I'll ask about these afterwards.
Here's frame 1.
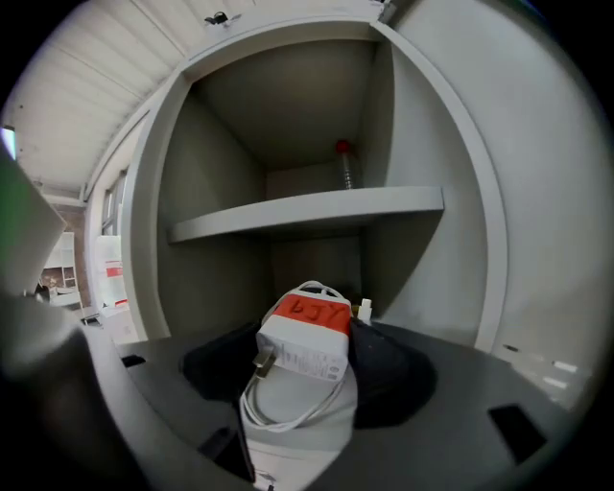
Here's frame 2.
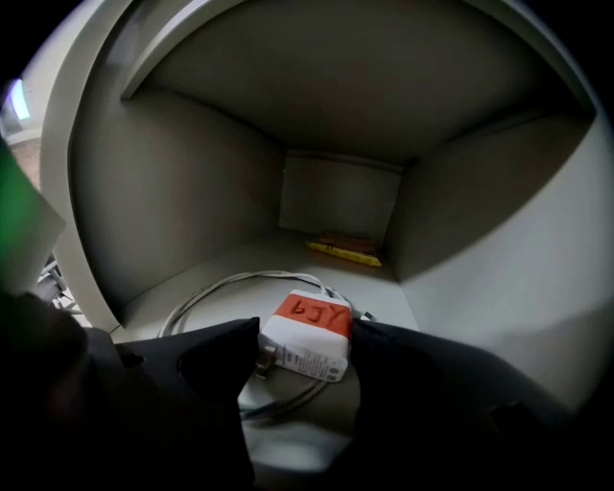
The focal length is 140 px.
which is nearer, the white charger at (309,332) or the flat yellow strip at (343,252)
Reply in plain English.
Going with the white charger.

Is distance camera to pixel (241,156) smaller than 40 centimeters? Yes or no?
Yes

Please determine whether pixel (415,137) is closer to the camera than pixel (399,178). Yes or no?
Yes

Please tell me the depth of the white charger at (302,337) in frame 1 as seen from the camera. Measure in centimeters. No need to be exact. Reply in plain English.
7 centimeters, roughly.

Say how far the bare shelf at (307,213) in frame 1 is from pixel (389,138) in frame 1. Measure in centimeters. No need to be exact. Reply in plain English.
18 centimeters

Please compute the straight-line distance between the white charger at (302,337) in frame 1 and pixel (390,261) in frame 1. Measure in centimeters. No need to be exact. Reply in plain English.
Looks like 21 centimeters.

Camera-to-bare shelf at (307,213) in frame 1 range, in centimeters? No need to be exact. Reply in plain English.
11 centimeters, roughly.

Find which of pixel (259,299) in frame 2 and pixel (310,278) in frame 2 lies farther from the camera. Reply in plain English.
Pixel (310,278) in frame 2 is more distant.

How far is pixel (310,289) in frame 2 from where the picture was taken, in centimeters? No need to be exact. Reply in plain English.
I'd say 17 centimeters.

